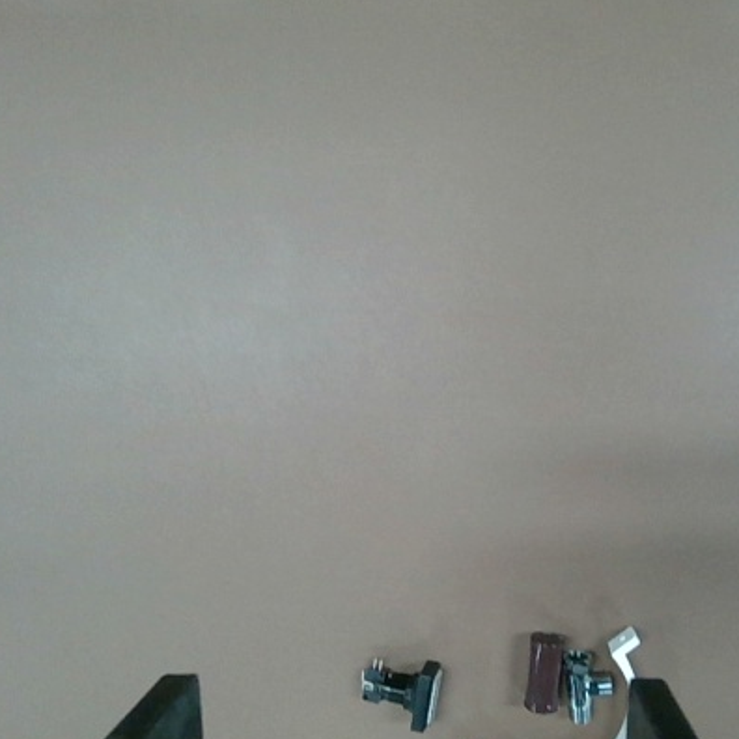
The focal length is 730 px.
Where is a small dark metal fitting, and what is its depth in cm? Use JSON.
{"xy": [409, 689], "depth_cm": 60.2}
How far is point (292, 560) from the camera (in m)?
0.613
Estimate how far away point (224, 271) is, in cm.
58.9
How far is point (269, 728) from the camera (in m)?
0.626
